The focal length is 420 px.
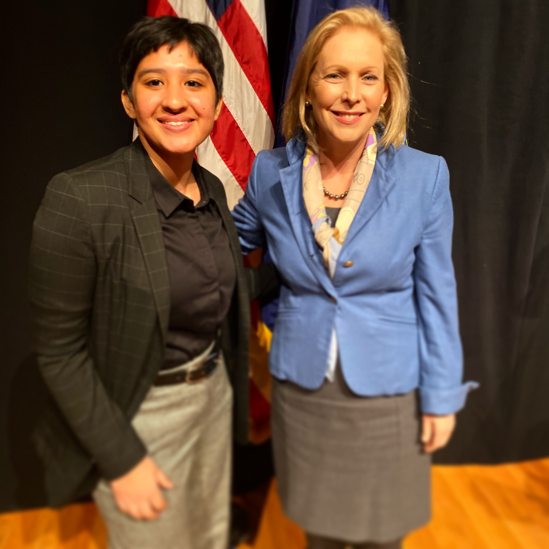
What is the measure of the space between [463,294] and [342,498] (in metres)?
0.88

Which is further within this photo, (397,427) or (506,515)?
(506,515)

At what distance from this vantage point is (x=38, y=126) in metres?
1.22

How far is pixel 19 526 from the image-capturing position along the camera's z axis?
1.54m

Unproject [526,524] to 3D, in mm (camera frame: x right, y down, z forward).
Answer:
(878, 872, 1450)

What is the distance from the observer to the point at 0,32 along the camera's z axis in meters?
1.16

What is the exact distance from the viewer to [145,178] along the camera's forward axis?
0.92 m

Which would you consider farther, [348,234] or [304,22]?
[304,22]

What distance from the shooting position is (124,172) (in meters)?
0.92

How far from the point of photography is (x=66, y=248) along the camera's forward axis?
2.68 feet

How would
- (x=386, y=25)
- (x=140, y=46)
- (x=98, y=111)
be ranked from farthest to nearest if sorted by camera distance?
(x=98, y=111)
(x=386, y=25)
(x=140, y=46)

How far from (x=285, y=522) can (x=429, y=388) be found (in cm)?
78

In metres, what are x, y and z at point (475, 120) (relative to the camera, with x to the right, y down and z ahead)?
(0.64, -0.49, 1.33)

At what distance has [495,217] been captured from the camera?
147 cm

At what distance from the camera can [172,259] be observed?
0.93m

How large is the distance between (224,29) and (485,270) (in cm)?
122

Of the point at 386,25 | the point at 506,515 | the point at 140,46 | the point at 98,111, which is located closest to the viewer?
the point at 140,46

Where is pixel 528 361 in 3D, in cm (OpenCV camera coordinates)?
(102, 35, 168)

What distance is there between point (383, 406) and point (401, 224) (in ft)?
1.50

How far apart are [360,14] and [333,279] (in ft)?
2.07

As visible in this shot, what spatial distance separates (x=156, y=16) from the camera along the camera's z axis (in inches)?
48.3

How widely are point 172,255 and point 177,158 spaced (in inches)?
9.3
